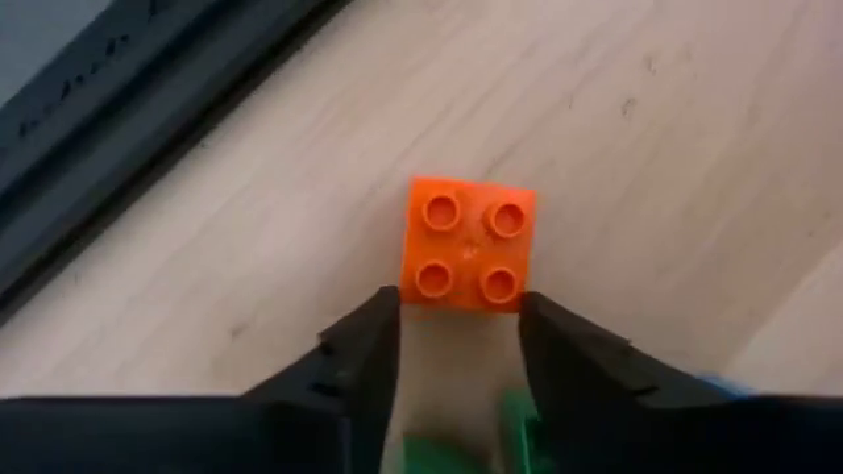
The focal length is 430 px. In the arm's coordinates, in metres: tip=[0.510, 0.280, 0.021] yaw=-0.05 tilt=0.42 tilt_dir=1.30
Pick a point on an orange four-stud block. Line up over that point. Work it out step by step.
Orange four-stud block: at (470, 244)
Going straight down, the gripper lands at: (464, 315)
Gap right in the image ≈ 0.001 m
Gap up in the image ≈ 0.018 m
Image right, in the arm's axes = (cos(yaw), sin(yaw)) = (cos(-0.05), sin(-0.05)) = (0.999, -0.050)
Image up, in the arm's axes = (-sin(yaw), cos(yaw)) = (0.050, 0.999)
Move = gap right × image right + gap up × image up = 0.001 × (0.999, -0.050) + 0.018 × (0.050, 0.999) = (0.002, 0.018) m
Target = tip + move = (0.510, 0.280) + (0.002, 0.018) = (0.512, 0.298) m
Length of the move = √(0.002² + 0.018²) = 0.018 m
Already lined up (within 0.02 m)? 0.018 < 0.02, so yes
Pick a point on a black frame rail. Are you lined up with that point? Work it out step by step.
Black frame rail: at (119, 119)
Going straight down, the gripper lands at: (464, 315)
Gap right in the image ≈ -0.086 m
Gap up in the image ≈ 0.050 m
Image right, in the arm's axes = (cos(yaw), sin(yaw)) = (cos(-0.05), sin(-0.05)) = (0.999, -0.050)
Image up, in the arm's axes = (-sin(yaw), cos(yaw)) = (0.050, 0.999)
Move = gap right × image right + gap up × image up = -0.086 × (0.999, -0.050) + 0.050 × (0.050, 0.999) = (-0.083, 0.054) m
Target = tip + move = (0.510, 0.280) + (-0.083, 0.054) = (0.427, 0.334) m
Length of the move = √((-0.083)² + 0.054²) = 0.099 m
Lined up (within 0.02 m)? 0.099 ≥ 0.02, so no
